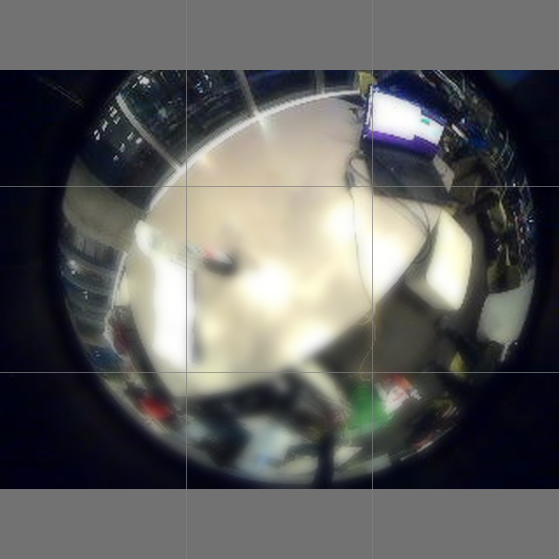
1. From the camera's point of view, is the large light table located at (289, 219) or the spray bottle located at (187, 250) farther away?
The large light table.
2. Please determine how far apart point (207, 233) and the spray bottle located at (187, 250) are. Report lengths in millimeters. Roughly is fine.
About 212mm.
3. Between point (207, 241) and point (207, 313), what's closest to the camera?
Point (207, 313).
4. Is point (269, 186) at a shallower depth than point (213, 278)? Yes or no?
No.
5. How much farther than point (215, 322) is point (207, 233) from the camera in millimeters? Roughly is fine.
About 83mm.
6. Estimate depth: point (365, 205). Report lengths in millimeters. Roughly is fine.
About 331mm.
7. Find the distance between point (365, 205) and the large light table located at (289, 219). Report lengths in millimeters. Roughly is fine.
About 217mm.
